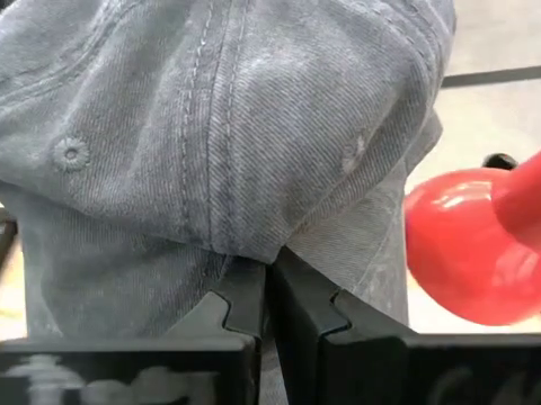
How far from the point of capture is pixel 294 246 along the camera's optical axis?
107 millimetres

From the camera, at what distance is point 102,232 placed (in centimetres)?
9.9

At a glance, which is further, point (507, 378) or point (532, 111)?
point (532, 111)

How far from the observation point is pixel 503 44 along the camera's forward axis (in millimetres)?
1650

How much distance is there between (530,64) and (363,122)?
187.6 cm

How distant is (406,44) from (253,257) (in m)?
0.064

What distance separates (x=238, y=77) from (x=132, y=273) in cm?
6.2

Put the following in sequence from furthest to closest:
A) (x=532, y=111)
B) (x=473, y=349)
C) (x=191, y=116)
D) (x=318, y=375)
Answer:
(x=532, y=111) → (x=191, y=116) → (x=318, y=375) → (x=473, y=349)

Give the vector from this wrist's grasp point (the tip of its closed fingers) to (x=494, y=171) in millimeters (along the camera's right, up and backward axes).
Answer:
(155, 40, -160)

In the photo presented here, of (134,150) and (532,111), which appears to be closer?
(134,150)

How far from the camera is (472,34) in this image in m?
1.714

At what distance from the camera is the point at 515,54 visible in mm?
1607

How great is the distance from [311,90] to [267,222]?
3.2 cm

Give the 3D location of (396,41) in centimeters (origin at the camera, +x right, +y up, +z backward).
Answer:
(3.0, 3.9, -9.1)

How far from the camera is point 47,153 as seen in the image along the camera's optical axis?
0.089 metres

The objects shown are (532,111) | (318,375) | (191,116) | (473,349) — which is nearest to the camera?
(473,349)

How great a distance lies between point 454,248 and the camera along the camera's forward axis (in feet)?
0.842

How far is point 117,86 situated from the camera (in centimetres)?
9.0

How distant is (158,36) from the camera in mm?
91

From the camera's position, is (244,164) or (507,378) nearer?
(507,378)

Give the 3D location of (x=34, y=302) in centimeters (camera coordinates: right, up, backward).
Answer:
(-7.8, -3.3, -11.3)

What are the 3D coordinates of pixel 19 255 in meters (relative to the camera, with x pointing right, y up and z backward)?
(-0.412, -0.088, -0.563)

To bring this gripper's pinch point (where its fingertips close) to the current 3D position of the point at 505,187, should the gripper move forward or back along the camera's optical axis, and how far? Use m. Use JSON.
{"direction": "forward", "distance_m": 0.131}

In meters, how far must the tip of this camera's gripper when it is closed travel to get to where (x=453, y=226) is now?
0.193

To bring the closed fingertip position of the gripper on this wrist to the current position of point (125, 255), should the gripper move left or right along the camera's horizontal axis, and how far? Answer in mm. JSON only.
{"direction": "left", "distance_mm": 42}

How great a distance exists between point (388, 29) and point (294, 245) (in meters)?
0.061

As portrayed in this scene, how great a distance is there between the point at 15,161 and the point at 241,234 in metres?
0.064
